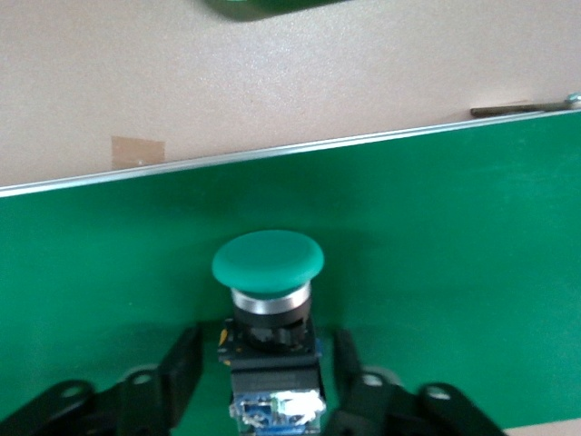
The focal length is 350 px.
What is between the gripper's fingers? A push button with a mushroom-shaped cap
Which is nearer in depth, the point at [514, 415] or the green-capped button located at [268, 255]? It looks like the green-capped button located at [268, 255] is nearer.
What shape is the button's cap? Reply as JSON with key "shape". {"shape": "round dome"}
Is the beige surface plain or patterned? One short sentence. The beige surface is mostly plain, with a patch of brownish tape on it.
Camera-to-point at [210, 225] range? Around 0.136 meters.
